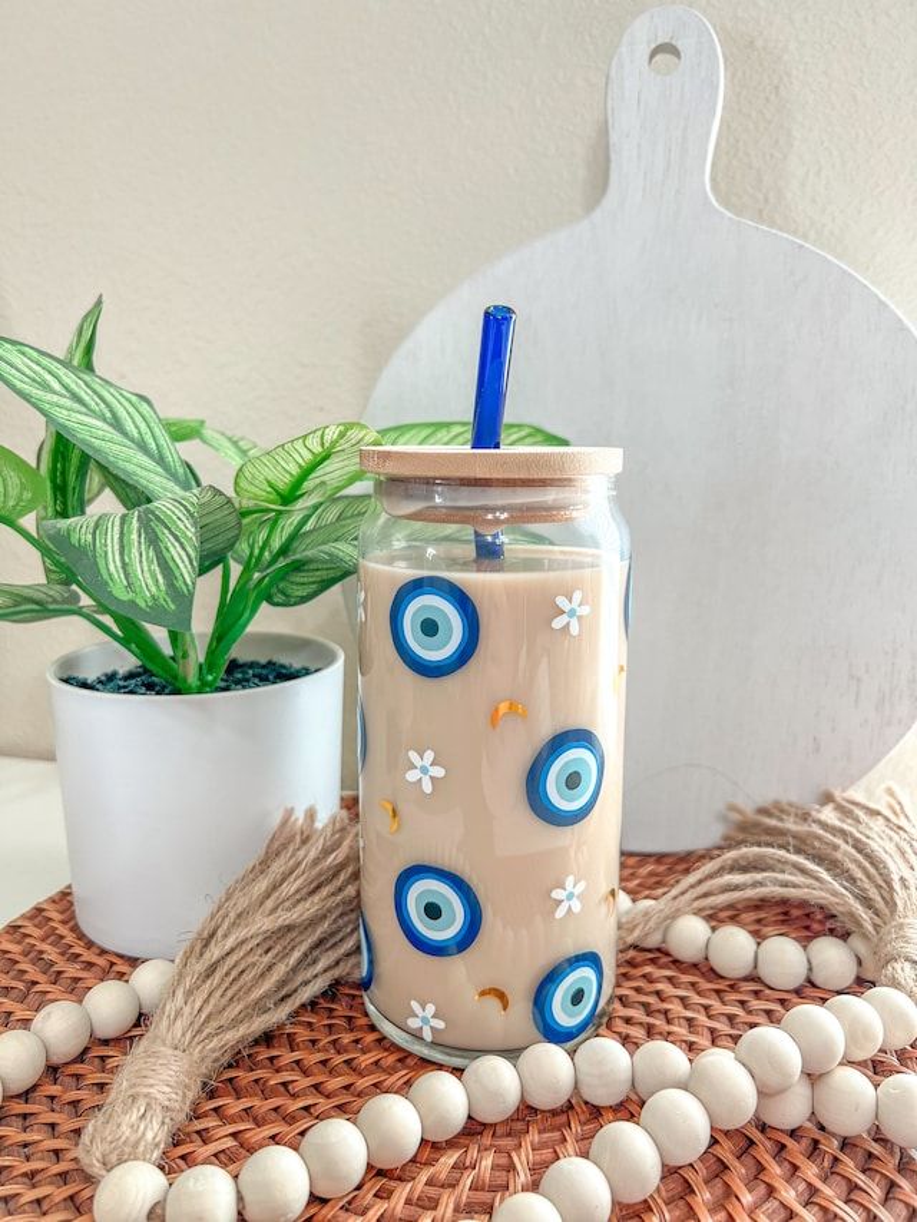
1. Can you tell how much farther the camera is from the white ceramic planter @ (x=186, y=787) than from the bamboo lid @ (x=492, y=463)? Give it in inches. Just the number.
3.0
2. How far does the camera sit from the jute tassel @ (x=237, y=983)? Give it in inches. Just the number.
15.1
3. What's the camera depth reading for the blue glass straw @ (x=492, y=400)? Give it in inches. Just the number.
14.2
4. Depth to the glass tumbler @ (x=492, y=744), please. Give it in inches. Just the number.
14.0
